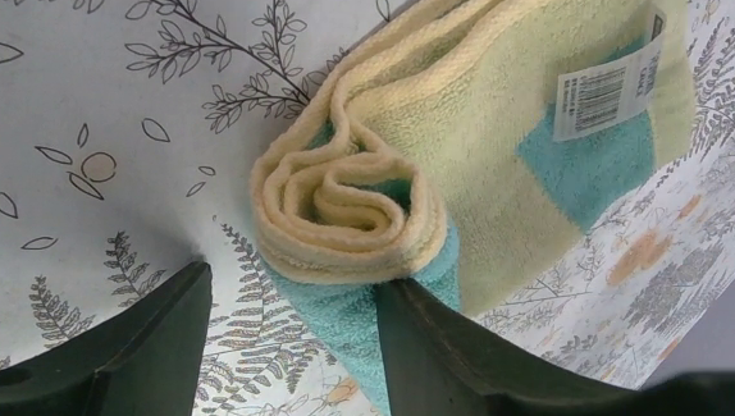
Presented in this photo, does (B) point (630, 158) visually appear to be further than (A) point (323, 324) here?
Yes

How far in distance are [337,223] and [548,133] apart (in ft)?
0.298

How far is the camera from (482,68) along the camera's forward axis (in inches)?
5.66

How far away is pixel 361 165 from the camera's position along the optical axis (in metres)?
0.127

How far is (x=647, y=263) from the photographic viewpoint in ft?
1.359

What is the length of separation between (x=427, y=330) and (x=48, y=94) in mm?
81

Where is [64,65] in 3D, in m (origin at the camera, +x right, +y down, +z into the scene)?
(-0.056, -0.026, 0.095)

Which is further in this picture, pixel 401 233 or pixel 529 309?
pixel 529 309

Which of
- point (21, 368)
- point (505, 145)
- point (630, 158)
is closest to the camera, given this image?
point (21, 368)

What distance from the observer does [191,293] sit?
4.79 inches

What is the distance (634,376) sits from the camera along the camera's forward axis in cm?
65.2

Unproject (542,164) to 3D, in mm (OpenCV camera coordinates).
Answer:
(58, -15, 192)

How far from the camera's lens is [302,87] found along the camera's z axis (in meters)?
0.133

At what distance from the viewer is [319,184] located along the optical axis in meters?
0.127

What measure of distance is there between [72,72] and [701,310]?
2.369 ft

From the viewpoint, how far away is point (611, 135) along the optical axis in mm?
203

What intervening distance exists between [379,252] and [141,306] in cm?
5.0

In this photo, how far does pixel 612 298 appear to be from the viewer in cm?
41.5

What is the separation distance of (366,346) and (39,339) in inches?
3.35

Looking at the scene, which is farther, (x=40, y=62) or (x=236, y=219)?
(x=236, y=219)

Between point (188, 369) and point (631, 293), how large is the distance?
398 mm

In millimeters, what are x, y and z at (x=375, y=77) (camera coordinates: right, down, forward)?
(2, -32, 134)

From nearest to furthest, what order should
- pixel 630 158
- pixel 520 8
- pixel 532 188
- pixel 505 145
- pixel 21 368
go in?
pixel 21 368 → pixel 520 8 → pixel 505 145 → pixel 532 188 → pixel 630 158
